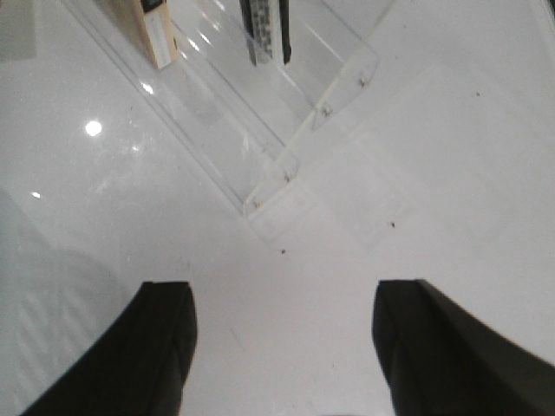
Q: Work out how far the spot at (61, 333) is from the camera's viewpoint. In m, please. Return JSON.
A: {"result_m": 0.295}
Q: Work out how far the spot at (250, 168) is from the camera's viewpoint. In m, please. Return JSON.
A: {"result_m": 0.341}
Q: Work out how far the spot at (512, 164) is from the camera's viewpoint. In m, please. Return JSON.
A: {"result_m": 0.358}
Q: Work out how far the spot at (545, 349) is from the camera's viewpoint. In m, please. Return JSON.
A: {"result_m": 0.312}
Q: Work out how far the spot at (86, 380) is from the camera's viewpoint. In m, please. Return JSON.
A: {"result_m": 0.076}
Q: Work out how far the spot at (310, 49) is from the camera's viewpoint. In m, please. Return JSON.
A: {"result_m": 0.381}
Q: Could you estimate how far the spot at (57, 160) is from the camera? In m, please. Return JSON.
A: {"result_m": 0.333}
